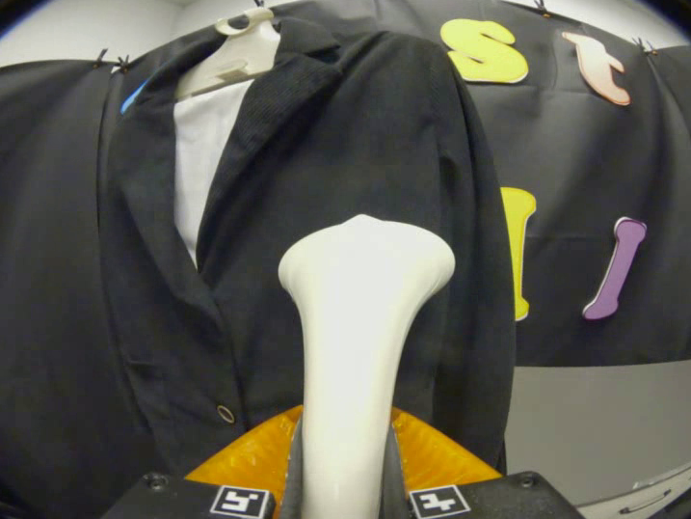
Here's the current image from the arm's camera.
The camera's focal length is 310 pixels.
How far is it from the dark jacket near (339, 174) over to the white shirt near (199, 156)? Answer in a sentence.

The dark jacket near (339, 174) and the white shirt near (199, 156) are 0.138 metres apart.

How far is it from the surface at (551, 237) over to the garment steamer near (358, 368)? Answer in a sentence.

The surface at (551, 237) and the garment steamer near (358, 368) are 0.639 metres apart.

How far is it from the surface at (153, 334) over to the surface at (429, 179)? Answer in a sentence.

The surface at (153, 334) and the surface at (429, 179) are 0.311 metres apart.

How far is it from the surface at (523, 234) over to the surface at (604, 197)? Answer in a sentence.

The surface at (523, 234) and the surface at (604, 197) are 0.255 metres apart.

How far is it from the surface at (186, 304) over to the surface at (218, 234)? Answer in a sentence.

The surface at (186, 304) and the surface at (218, 234) are 0.076 metres apart.

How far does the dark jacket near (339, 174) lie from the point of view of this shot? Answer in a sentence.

The depth of the dark jacket near (339, 174) is 0.234 metres.

